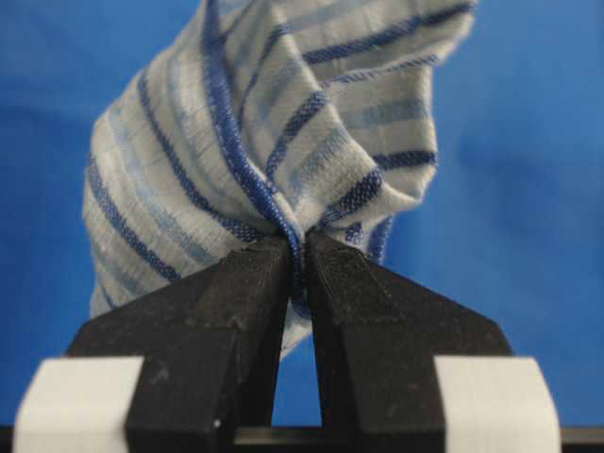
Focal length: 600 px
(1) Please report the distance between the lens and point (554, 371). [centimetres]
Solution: 38.8 centimetres
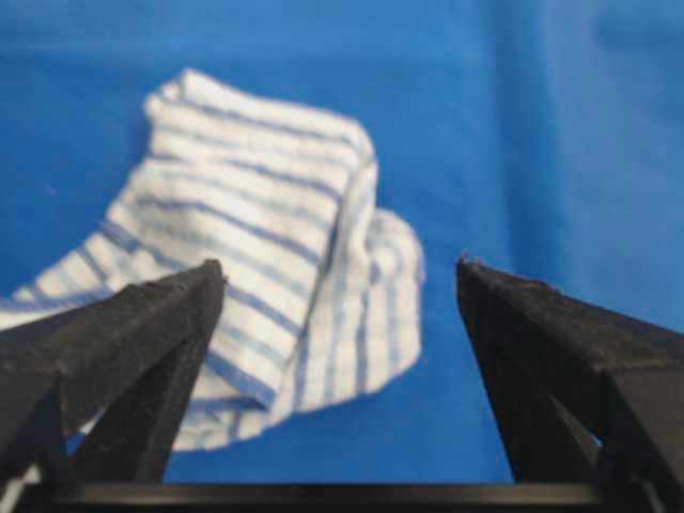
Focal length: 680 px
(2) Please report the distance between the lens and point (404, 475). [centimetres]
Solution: 29.1 centimetres
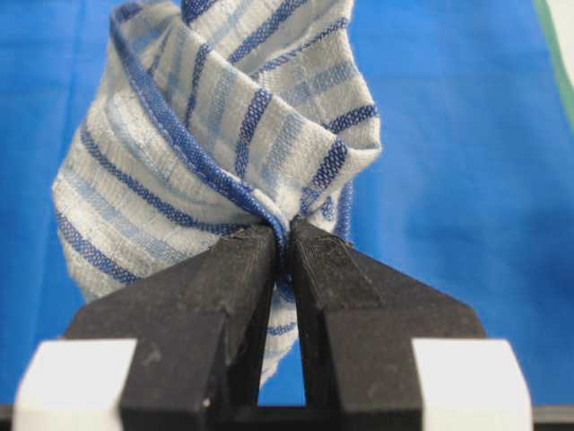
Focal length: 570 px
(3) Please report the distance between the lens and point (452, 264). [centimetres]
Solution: 53.3 centimetres
